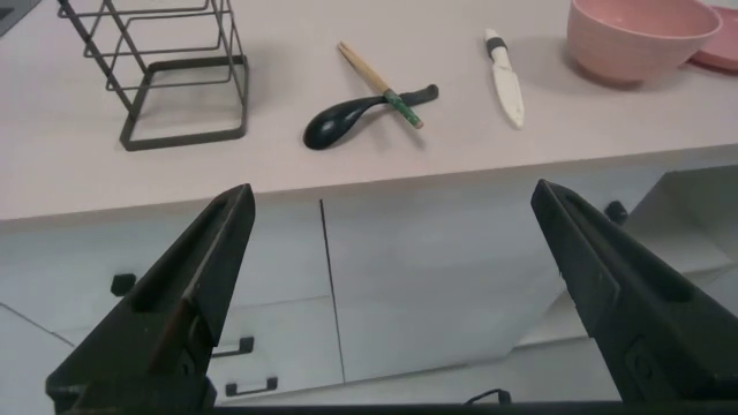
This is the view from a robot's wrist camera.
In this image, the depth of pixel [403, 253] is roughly 0.477m.
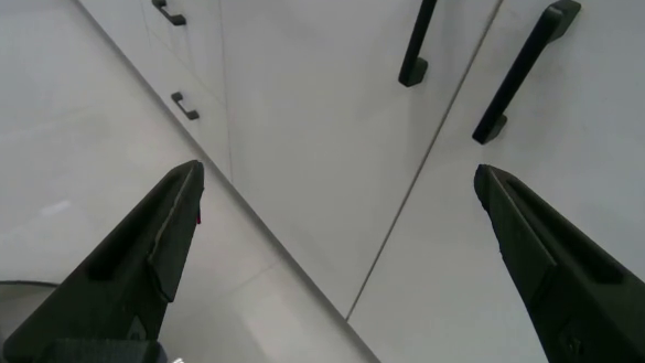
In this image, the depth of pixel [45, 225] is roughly 0.846m.
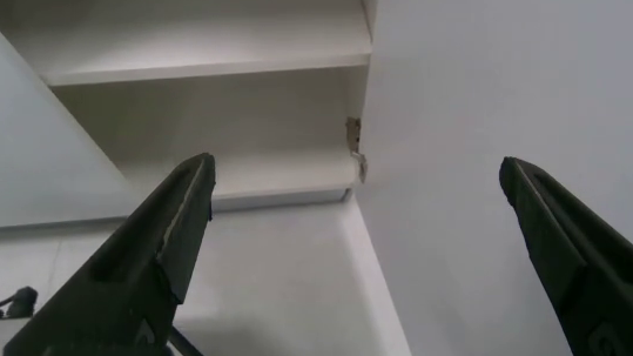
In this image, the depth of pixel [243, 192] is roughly 0.713m.
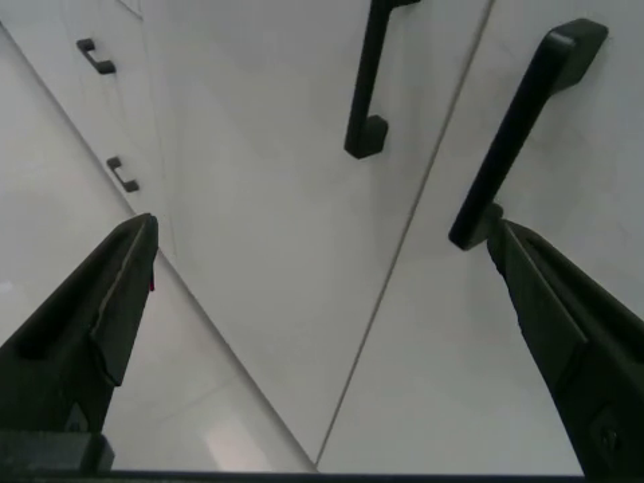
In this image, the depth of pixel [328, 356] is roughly 0.446m.
